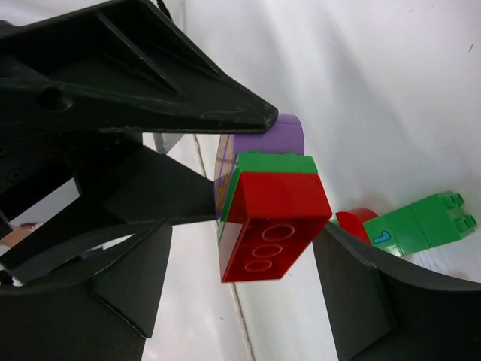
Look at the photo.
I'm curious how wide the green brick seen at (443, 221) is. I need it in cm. 3.0 centimetres.
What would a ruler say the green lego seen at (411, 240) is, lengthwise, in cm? 3.0 centimetres.
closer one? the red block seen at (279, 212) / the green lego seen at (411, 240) The red block.
